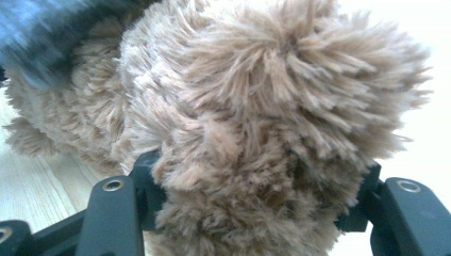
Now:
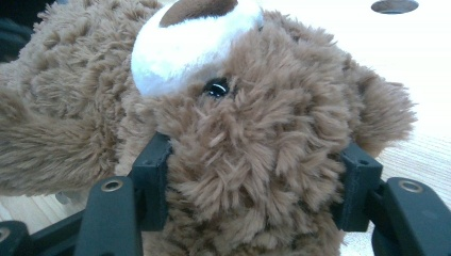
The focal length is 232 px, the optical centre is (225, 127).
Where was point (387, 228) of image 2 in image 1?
on the gripper
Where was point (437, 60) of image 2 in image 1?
out of view
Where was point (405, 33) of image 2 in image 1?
out of view
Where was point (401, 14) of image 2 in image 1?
out of view
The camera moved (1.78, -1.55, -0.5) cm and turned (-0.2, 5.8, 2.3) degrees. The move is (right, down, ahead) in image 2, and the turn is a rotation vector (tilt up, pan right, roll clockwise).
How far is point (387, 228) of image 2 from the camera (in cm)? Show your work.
In image 1: it moves with the camera, so can't triangulate
Depth ≈ 6.5 cm
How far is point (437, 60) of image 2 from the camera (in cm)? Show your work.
In image 1: out of view, so can't triangulate
Depth ≈ 20.8 cm
